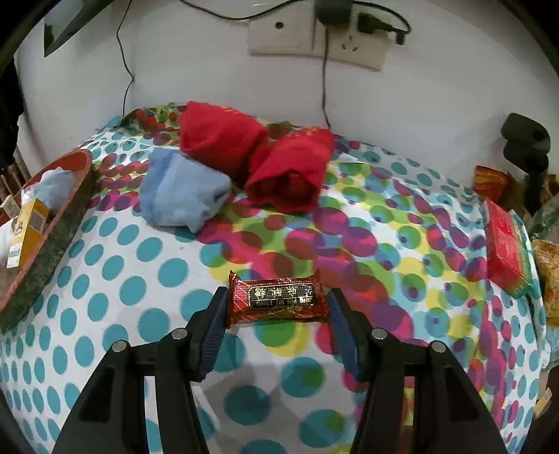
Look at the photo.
In this photo, of the spot at pixel (x=413, y=199) and the spot at pixel (x=128, y=300), the one closer to the camera is the spot at pixel (x=128, y=300).
Subtracting the depth of the spot at pixel (x=157, y=339) from that of the spot at pixel (x=305, y=94) gives 0.129 m.
From the viewpoint of this photo, the spot at pixel (x=345, y=326) is 0.082 m away.
From the lens, the spot at pixel (x=126, y=165) is about 0.235 m away.
The 3D distance between the spot at pixel (x=305, y=94) and the spot at pixel (x=157, y=339) comes to 0.303 m.
